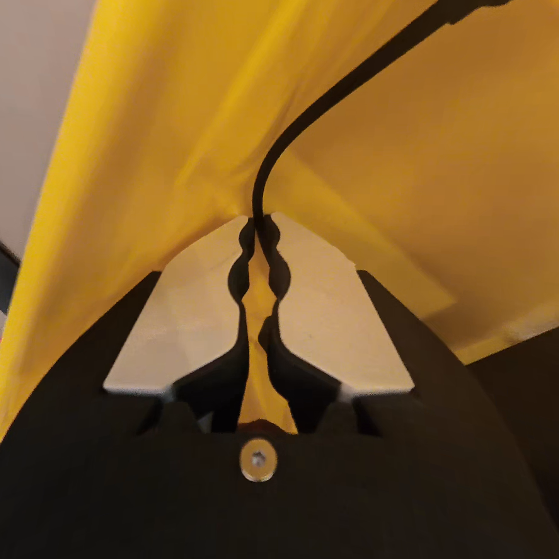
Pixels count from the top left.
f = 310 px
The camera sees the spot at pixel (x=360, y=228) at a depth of 136 mm.
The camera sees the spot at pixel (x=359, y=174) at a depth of 123 mm.
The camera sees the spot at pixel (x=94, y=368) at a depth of 67 mm.
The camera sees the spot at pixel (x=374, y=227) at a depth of 135 mm.
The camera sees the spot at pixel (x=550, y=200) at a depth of 114 mm.
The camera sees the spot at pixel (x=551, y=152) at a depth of 106 mm.
